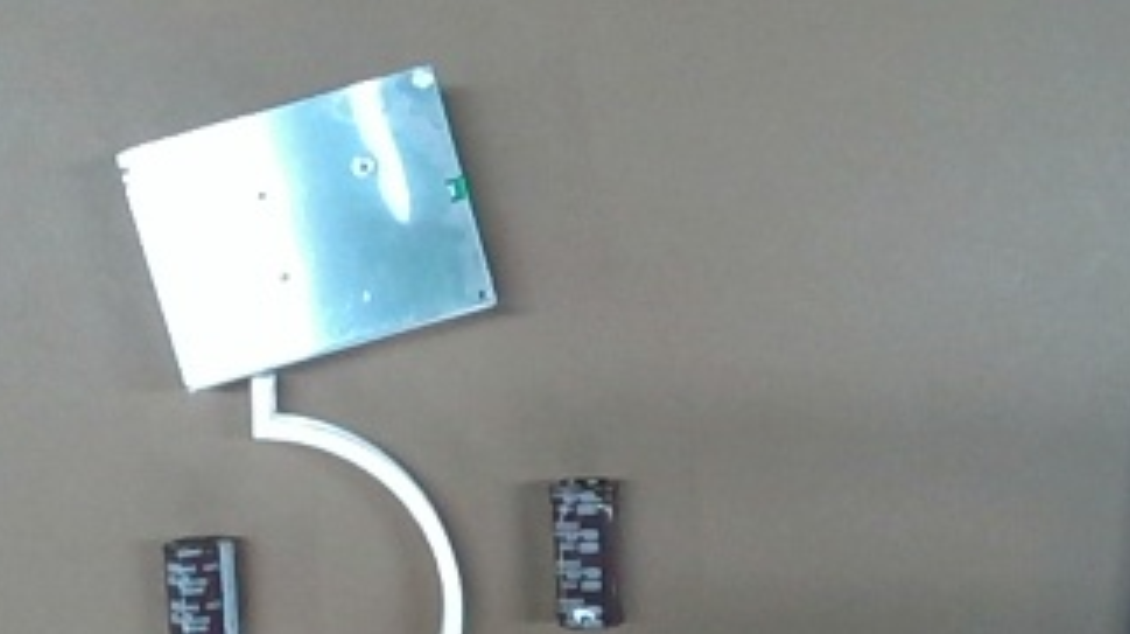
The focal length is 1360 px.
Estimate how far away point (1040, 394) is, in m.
0.595
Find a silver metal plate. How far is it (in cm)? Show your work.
Pixel: (309, 225)
Endpoints: (153, 273), (466, 183)
Apparent span = sqrt((466 - 153)^2 + (273 - 183)^2) = 326 px
Real span: about 12.9 cm
Distance = focal length * real span / apparent span = 1360 * 12.9 / 326 = 53.8 cm
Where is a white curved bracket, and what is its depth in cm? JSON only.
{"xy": [288, 429], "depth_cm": 56.4}
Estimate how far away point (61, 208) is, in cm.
57.4
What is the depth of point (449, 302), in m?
0.545
